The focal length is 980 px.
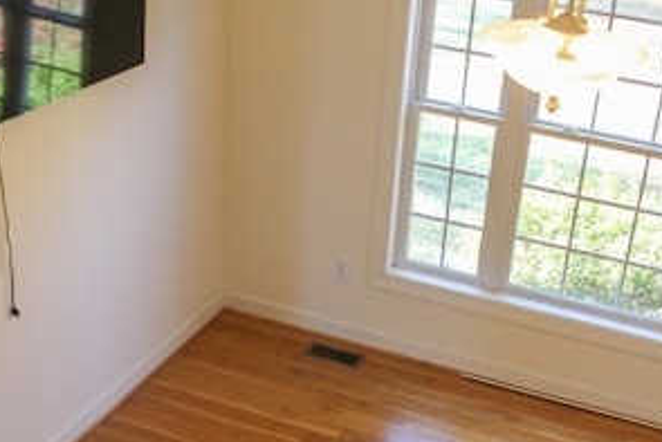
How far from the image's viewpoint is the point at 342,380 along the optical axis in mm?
4626

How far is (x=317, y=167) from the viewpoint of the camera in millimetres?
4677

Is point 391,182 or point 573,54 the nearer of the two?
point 573,54

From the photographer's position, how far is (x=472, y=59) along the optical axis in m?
4.33

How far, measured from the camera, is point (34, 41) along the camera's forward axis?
3.30 metres

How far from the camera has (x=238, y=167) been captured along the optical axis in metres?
4.86

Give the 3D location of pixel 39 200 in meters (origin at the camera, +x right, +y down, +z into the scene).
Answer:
(-1.06, -0.07, 3.63)

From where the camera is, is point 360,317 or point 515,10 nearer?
point 515,10

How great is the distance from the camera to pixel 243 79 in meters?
4.69

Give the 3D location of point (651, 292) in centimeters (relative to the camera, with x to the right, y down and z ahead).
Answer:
(146, 33, 436)

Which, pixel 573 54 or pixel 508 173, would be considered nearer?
pixel 573 54

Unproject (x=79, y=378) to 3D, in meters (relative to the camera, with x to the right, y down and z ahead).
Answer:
(-1.05, 0.66, 4.11)

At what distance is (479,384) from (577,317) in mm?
585

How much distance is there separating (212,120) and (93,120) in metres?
0.93

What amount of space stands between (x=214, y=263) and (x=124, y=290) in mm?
793

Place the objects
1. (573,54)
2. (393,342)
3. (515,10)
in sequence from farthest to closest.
(393,342)
(515,10)
(573,54)

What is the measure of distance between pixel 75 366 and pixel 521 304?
203 centimetres

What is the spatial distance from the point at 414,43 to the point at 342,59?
1.08ft

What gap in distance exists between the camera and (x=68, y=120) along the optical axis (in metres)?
3.69

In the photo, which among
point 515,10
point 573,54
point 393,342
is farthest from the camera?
point 393,342

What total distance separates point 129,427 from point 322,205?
1.38m

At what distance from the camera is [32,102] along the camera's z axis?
11.0ft

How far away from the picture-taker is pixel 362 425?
14.1 feet
